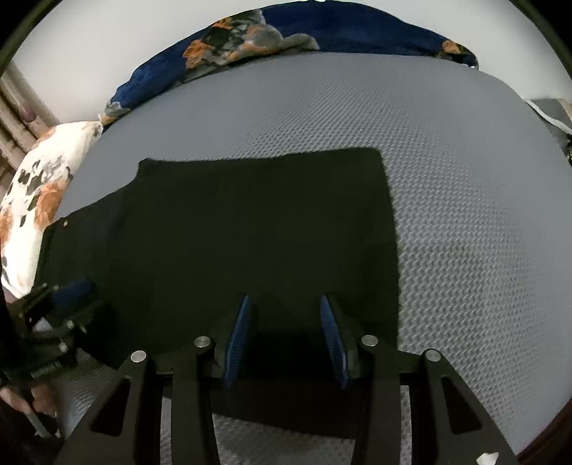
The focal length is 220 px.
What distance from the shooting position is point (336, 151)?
0.606ft

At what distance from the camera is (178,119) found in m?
0.298

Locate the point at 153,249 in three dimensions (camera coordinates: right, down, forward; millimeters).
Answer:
(-125, 7, 184)

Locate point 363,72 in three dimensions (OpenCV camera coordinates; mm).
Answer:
(121, -265, 251)

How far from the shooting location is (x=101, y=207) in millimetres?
242

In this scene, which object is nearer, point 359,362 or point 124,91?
point 359,362

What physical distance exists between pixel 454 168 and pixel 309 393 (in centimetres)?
22.2

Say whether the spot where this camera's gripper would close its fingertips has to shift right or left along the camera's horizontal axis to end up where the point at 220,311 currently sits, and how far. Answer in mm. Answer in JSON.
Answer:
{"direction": "left", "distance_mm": 48}

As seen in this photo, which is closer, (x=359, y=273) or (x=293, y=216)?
(x=359, y=273)

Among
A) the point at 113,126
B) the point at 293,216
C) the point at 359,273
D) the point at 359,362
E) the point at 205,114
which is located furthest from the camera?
the point at 113,126

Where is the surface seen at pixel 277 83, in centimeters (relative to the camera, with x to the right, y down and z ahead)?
(-1.2, -24.2, 27.3)

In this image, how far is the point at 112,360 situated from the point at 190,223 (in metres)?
0.162

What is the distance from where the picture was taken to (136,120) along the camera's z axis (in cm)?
37.5

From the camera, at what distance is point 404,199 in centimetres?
15.6

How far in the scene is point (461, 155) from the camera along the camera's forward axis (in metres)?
0.158

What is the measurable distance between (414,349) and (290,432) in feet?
0.311

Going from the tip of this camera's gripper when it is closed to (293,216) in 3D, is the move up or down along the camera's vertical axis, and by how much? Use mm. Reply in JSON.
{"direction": "up", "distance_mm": 56}

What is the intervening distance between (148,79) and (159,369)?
1.990ft

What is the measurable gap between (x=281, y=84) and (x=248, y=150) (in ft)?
0.506

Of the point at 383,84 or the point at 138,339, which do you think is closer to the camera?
the point at 138,339

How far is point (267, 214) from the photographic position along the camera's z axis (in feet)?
0.559

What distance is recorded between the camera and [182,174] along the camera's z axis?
0.702ft

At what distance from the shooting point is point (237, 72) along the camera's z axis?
333 millimetres

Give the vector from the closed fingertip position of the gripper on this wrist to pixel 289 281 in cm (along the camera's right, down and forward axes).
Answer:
(0.2, -1.1, 1.5)

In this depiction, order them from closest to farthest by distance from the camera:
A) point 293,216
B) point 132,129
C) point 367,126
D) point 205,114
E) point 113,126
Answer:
point 293,216 → point 367,126 → point 205,114 → point 132,129 → point 113,126

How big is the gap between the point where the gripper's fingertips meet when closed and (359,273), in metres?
0.050
